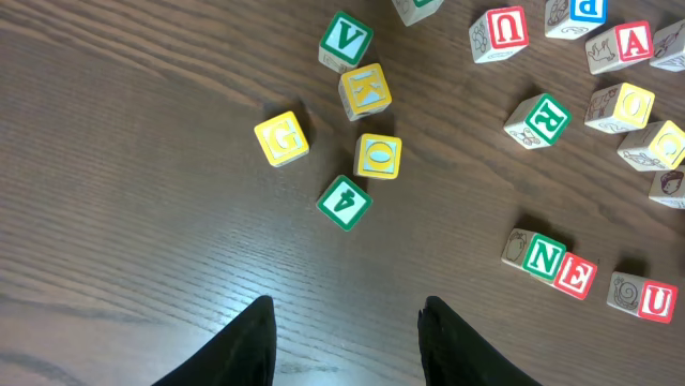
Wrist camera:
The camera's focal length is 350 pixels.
From the camera's view, which way, left or right, would the gripper need to slide to meet the yellow block at (x=282, y=138)?
[A] right
[B] left
Answer:
[B]
If you stuck a marker halfway between the red-faced cube at (x=659, y=294) and the yellow block at (x=282, y=138), which side of the marker would the yellow block at (x=282, y=138) be on, left or right?
[A] left
[B] right
Answer:
[A]
